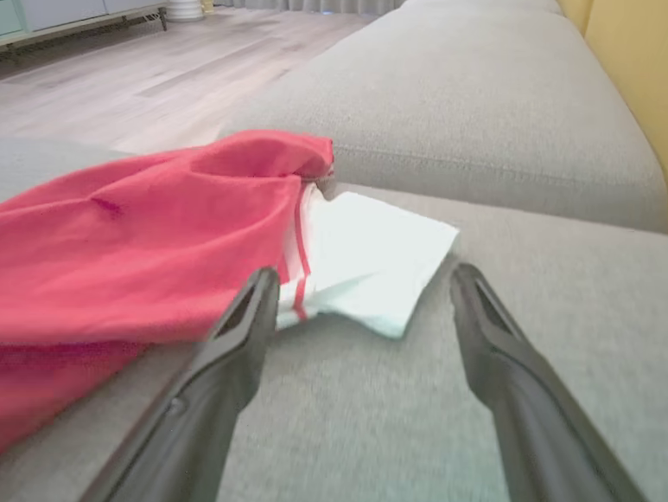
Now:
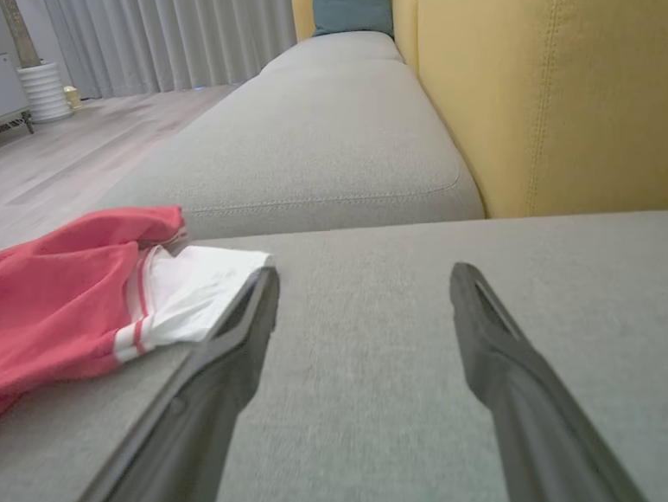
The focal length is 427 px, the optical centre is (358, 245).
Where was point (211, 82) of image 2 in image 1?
[340, 8]
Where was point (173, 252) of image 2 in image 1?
[325, 194]
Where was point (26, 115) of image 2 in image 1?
[162, 11]
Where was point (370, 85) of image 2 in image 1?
[537, 38]
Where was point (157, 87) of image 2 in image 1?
[287, 5]
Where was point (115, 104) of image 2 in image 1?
[244, 15]
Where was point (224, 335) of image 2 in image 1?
on the gripper
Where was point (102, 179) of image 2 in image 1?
[223, 88]
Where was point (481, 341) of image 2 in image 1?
on the gripper
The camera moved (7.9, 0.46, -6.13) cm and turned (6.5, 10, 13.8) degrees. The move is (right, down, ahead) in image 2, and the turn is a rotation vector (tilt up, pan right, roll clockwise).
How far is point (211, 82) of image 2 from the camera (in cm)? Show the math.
Match in image 1: (340, 8)
Lens distortion: small
Without the rotation = (340, 8) rotated by (-6.5, -10, -13.8) degrees = (218, 80)
Parallax in x = 218 - 211 = 7 px, too small to triangulate
Estimated depth: about 352.4 cm
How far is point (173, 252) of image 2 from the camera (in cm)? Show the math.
Match in image 1: (325, 194)
Lens distortion: small
Without the rotation = (325, 194) rotated by (-6.5, -10, -13.8) degrees = (244, 260)
Parallax in x = 244 - 173 = 71 px
Pixels from centre = 244 - 358 = -114 px
Depth = (focal length * move right - pixels from centre * move ahead) / parallax = (427 * 7.9 - (-114) * (-6.13)) / 71 = (3373.3 - 698.82) / 71 = 2674.48 / 71 = 37.7 cm
